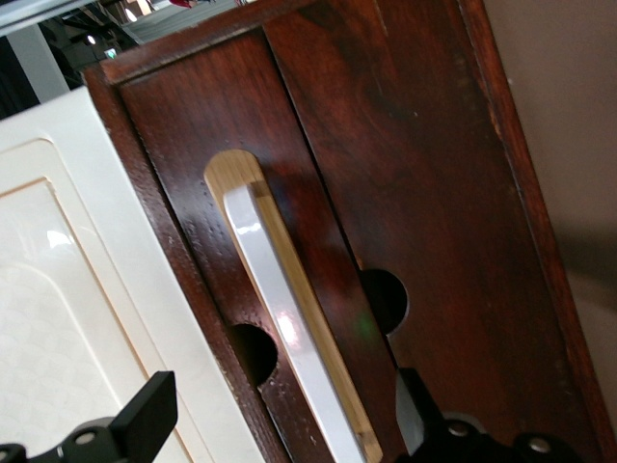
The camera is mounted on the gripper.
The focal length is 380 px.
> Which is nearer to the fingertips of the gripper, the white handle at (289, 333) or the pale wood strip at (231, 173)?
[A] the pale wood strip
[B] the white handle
B
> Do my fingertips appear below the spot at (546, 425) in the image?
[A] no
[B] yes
A
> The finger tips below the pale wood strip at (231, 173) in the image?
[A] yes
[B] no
A
